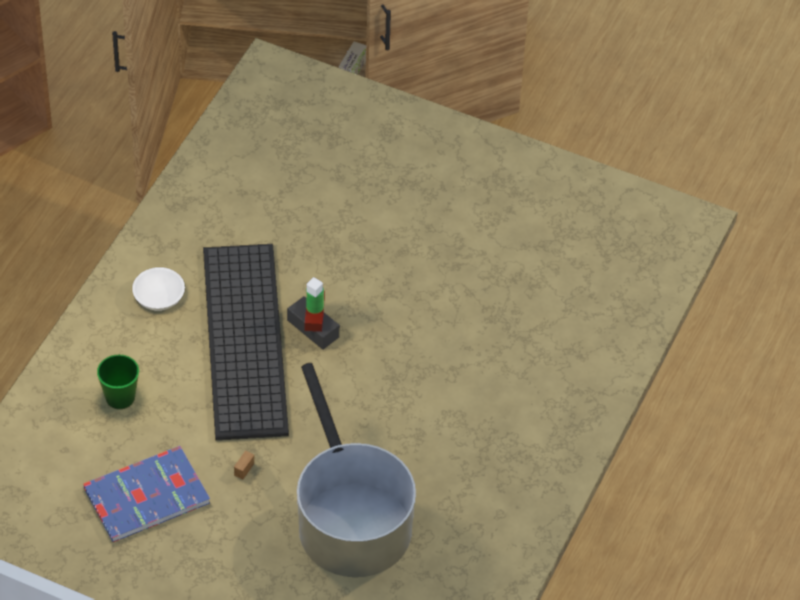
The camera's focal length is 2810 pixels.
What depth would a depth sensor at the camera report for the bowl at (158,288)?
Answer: Around 16.9 ft.
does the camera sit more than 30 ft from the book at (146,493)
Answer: Nope.
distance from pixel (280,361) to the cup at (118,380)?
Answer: Around 1.0 ft.
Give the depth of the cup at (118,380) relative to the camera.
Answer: Around 16.4 ft.
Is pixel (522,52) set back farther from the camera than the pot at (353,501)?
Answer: Yep.
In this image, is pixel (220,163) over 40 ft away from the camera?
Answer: Nope.
